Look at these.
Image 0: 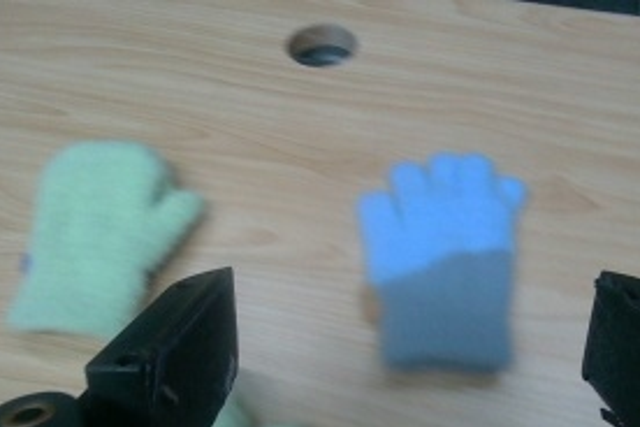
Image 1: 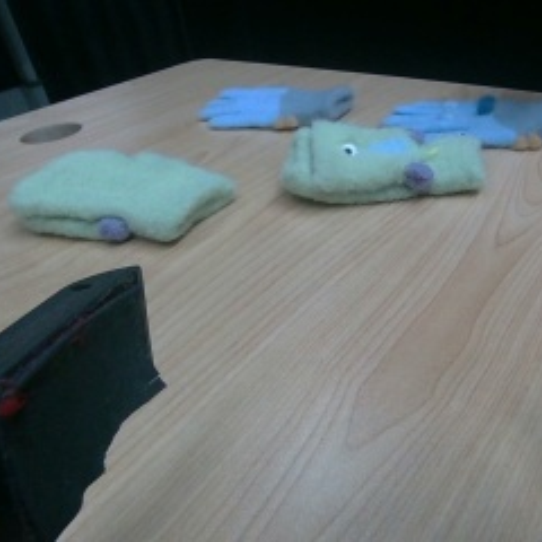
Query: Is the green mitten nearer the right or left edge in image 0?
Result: left
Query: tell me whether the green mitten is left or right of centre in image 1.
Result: right
